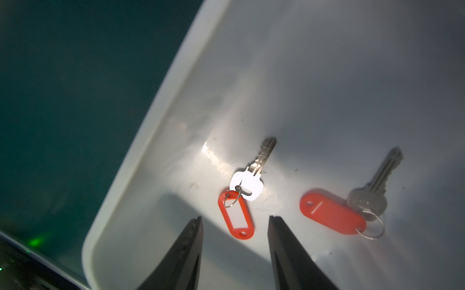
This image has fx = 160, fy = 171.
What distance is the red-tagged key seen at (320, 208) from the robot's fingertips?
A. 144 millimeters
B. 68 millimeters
B

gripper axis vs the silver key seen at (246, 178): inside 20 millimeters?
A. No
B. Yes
B

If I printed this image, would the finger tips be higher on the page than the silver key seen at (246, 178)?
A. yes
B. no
B

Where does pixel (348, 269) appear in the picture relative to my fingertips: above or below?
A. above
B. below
B

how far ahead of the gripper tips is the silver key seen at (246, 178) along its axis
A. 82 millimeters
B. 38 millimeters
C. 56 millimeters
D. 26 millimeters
B

